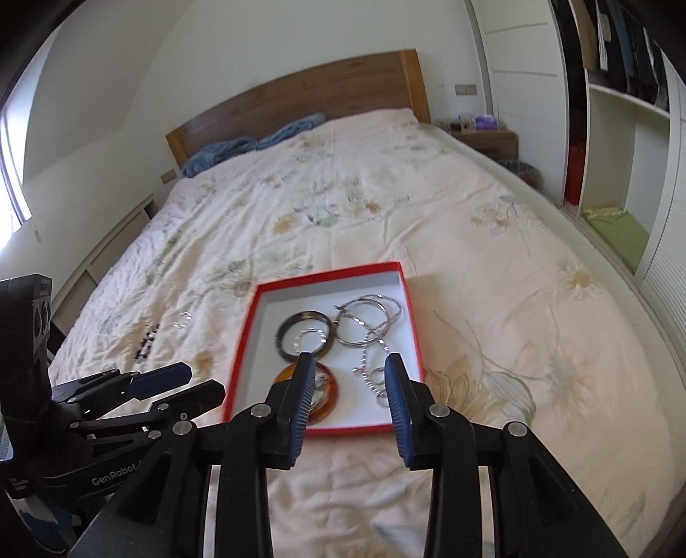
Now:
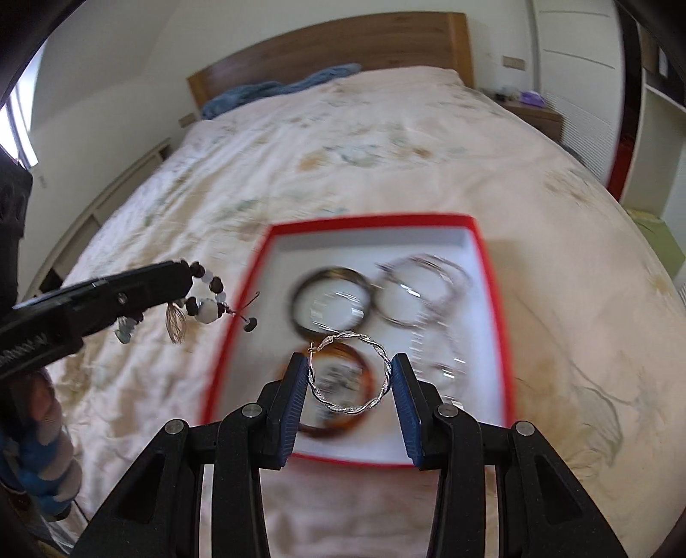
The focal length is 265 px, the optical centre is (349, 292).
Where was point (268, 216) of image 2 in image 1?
[255, 275]
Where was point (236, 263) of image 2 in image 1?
[234, 315]
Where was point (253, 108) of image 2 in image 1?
[229, 166]
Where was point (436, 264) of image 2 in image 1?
[377, 300]
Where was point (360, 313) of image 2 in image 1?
[325, 341]
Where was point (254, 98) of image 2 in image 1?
[230, 155]
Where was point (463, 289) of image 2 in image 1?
[396, 316]
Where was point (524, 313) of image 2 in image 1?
[441, 326]
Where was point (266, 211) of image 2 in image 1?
[252, 271]
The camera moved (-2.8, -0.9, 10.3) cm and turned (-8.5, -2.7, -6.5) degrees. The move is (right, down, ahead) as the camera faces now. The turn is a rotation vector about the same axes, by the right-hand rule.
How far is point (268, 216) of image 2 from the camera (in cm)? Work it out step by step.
Same point in image 1: (255, 275)
Lens distortion: small
With the camera's turn undone = (255, 275) rotated by (8.5, 2.7, 6.5) degrees = (272, 225)
Disparity in y = 225 − 216 = 9 px, too small to triangulate
Depth by eye ≈ 34.7 cm
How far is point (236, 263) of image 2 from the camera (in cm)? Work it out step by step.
Same point in image 1: (234, 315)
Lens distortion: too large to triangulate
Depth by eye ≈ 30.2 cm
